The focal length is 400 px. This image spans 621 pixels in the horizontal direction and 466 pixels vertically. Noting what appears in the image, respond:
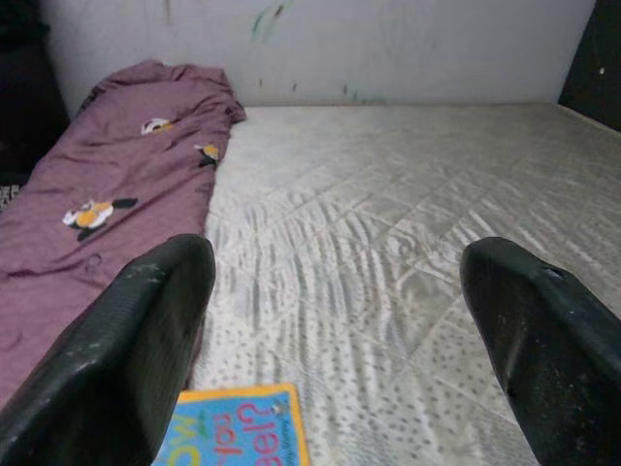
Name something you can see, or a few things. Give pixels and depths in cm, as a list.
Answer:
- book (232,429): 42.9 cm

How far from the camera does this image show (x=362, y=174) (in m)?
0.958

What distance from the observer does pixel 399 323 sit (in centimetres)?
57.0

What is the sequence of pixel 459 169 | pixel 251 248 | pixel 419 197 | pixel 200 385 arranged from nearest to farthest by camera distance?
pixel 200 385 < pixel 251 248 < pixel 419 197 < pixel 459 169

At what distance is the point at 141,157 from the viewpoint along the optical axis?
908 mm

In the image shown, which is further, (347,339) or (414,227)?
(414,227)

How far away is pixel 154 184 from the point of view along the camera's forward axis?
32.72 inches

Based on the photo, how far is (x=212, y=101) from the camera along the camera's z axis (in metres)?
1.171

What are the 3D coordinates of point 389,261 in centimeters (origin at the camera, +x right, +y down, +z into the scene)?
(12.9, 5.1, 68.6)

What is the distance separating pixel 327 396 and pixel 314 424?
0.038m

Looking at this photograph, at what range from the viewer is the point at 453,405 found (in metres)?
0.467

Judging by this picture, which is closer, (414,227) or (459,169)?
(414,227)

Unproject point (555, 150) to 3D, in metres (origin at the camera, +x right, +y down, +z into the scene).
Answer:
(0.685, -0.230, 1.127)

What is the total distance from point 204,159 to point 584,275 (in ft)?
2.624

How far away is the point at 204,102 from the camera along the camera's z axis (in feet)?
3.812

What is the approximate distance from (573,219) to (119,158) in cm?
99.8

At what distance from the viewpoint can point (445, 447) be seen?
0.427 meters

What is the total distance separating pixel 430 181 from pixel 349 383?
593mm
